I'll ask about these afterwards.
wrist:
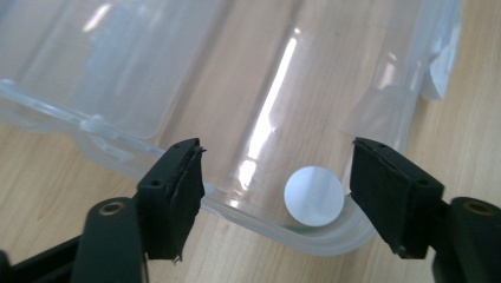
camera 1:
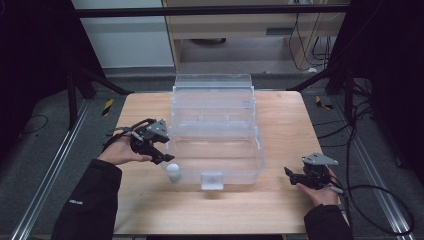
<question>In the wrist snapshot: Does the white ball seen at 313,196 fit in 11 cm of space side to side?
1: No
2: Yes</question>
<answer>2</answer>
